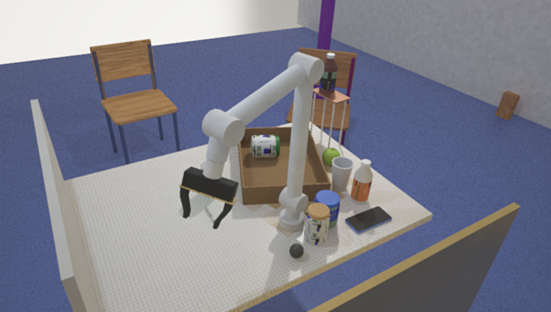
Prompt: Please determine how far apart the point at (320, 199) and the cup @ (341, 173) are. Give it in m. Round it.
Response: ~0.2 m

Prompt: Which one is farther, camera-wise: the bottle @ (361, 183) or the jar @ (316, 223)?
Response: The bottle

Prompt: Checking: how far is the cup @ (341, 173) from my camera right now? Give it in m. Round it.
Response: ~1.4 m

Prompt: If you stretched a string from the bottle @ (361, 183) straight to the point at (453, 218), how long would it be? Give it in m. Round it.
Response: ~1.6 m

